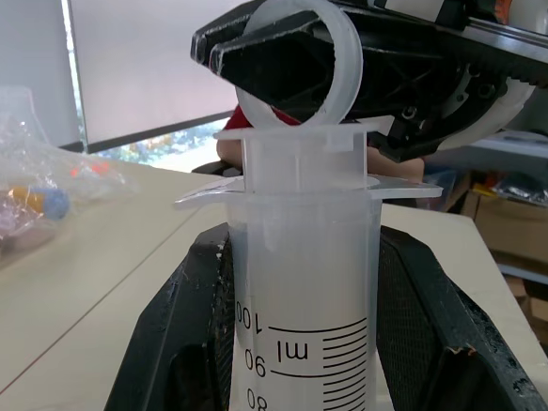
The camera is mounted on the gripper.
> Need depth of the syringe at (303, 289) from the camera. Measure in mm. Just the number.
81
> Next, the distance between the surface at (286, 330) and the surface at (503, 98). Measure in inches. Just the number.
4
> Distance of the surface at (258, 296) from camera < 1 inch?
No.
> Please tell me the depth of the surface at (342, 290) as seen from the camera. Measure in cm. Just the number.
8
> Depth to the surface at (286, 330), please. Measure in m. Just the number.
0.08
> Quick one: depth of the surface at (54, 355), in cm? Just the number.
27
